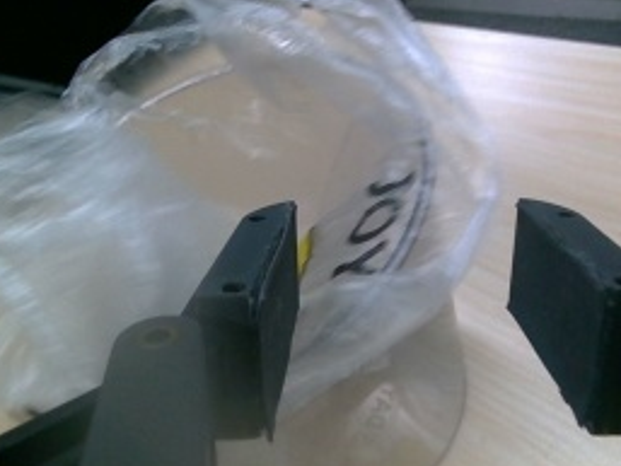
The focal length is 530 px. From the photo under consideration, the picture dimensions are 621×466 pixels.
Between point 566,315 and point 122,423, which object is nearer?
point 122,423

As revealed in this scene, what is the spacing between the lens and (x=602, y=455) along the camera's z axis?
0.744ft

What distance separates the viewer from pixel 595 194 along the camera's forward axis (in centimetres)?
31.3

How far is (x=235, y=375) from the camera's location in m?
0.07

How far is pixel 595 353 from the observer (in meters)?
0.07

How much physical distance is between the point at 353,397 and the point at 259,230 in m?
0.21

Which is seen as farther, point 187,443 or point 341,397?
point 341,397

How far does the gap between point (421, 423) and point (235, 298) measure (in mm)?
222

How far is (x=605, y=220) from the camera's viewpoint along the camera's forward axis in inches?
11.75

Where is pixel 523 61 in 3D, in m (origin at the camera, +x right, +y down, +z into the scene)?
(0.178, -0.143, 0.417)

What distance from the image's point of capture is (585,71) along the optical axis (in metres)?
0.38

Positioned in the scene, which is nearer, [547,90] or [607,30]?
[547,90]

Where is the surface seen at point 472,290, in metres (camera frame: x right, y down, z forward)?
(0.095, 0.034, 0.302)

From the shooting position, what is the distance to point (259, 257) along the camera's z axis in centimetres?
8.3

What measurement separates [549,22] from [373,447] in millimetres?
1614

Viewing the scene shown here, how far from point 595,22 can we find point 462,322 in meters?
1.53

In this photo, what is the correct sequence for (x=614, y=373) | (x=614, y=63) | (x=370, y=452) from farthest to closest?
1. (x=614, y=63)
2. (x=370, y=452)
3. (x=614, y=373)

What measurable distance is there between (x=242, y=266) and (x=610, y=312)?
5.3 cm

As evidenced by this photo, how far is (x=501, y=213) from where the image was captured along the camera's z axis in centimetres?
32.9

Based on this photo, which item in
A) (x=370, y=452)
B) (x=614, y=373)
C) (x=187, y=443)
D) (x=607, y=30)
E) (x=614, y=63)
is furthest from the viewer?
(x=607, y=30)

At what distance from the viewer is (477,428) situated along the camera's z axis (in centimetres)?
25.4

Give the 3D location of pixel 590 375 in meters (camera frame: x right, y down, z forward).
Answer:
(0.041, 0.021, 0.073)

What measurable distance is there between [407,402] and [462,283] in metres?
0.08
